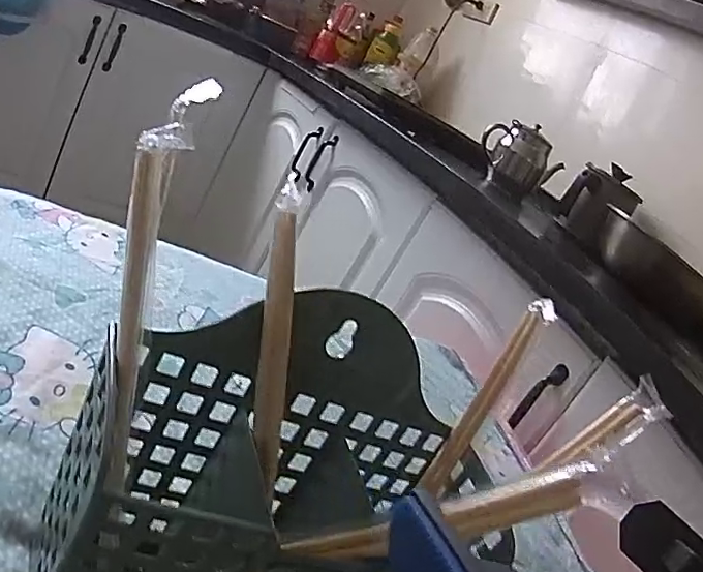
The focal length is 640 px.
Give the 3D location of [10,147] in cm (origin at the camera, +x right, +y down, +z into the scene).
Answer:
(-83.1, -36.8, 141.2)

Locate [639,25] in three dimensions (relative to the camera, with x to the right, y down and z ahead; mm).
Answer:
(738, -617, 1348)

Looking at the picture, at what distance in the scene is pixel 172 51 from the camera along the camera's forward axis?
4.806 ft

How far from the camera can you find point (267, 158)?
147.1cm

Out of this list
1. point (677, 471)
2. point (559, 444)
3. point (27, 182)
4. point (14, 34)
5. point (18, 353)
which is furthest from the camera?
point (27, 182)

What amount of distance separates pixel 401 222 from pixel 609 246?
0.378 metres

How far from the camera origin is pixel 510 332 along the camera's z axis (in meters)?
0.778

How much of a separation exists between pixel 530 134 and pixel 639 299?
378 millimetres

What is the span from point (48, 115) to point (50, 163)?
0.445 ft

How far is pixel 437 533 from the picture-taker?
0.104 meters

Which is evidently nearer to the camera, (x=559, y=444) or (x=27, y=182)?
(x=559, y=444)

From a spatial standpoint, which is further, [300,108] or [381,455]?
[300,108]

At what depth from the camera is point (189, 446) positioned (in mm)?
253

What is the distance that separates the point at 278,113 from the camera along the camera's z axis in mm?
1488

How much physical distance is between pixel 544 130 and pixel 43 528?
153.5 centimetres

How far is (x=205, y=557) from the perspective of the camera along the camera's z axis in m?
0.192

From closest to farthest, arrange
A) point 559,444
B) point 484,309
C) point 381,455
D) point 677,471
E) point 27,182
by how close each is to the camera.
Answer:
point 381,455 < point 677,471 < point 559,444 < point 484,309 < point 27,182

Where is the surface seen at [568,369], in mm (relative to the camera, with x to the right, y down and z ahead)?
(250, 87, 691)

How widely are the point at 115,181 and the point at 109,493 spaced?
155.4 cm

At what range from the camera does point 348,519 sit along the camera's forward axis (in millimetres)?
245

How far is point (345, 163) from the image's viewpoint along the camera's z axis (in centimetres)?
120.0

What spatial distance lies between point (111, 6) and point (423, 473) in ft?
4.650

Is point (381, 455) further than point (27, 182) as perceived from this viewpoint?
No
